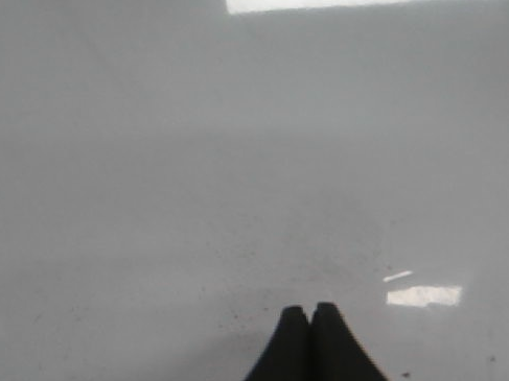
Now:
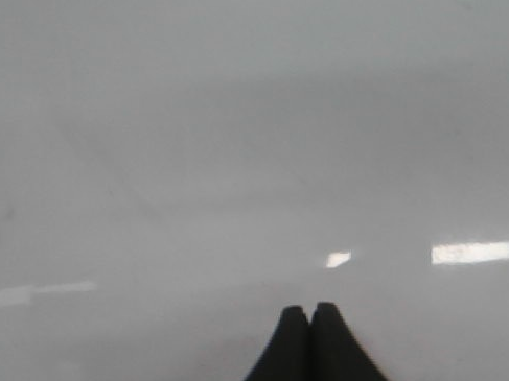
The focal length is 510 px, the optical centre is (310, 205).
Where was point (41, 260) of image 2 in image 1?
out of view
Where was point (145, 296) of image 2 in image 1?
[83, 144]
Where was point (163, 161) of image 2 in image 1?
[119, 9]
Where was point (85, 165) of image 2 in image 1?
[37, 6]
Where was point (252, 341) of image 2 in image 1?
[190, 197]
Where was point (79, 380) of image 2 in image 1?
[1, 225]
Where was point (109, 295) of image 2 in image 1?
[45, 140]
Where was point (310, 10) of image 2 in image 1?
out of view
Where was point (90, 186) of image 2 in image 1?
[40, 27]
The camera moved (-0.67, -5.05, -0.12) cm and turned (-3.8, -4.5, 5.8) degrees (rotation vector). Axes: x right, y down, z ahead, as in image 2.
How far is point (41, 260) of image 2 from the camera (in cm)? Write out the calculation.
In image 1: out of view, so can't triangulate
Depth ≈ 16.2 cm
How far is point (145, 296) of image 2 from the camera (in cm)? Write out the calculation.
In image 1: (83, 144)
Lens distortion: small
With the camera's turn undone = (83, 144) rotated by (3.8, 4.5, -5.8) degrees = (121, 133)
Shift in y = 133 - 296 = -163 px
Pixels from centre = 133 - 205 = -72 px
Depth = (focal length * move down - pixels from centre * move ahead) / shift = (510 * (-5.05) - (-72) * (-0.12)) / (-163) = (-2575.5 - 8.64) / (-163) = -2584.14 / (-163) = 15.9 cm
